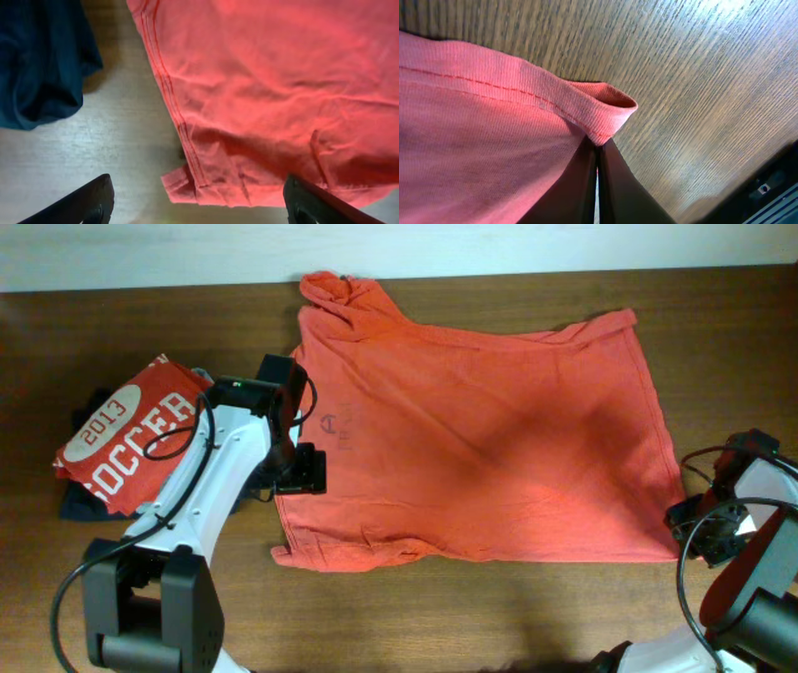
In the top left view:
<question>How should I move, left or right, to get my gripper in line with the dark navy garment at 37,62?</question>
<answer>left</answer>
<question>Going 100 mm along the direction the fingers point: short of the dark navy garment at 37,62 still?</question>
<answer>Nope.</answer>
